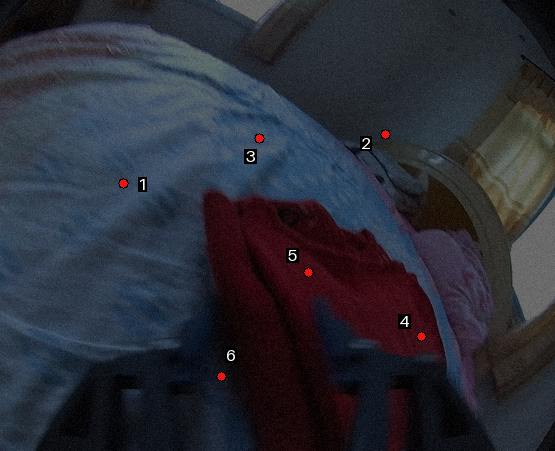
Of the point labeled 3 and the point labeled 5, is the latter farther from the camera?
no

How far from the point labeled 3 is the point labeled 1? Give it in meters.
I'd say 0.250 metres.

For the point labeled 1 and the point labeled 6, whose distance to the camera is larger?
It's the point labeled 1.

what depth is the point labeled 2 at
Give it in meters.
It's 1.633 metres away.

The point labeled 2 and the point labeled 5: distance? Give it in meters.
1.895 metres or so.

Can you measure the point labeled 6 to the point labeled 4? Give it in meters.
roughly 0.277 metres

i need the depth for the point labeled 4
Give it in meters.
Roughly 0.235 metres from the viewpoint.

